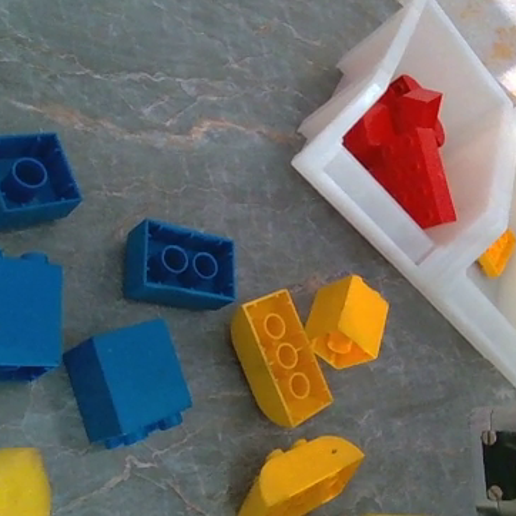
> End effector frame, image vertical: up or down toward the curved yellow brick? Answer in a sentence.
Go down to aim at the curved yellow brick.
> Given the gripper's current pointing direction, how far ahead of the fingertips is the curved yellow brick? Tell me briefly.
10.8 cm.
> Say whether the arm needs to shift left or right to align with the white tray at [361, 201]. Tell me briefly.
Right, judging by the image.
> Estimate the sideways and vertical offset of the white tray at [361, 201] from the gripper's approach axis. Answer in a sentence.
The gripper should go 2.5 cm right and 4.1 cm down.
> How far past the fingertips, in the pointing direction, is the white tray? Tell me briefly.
Close to 25.5 cm.
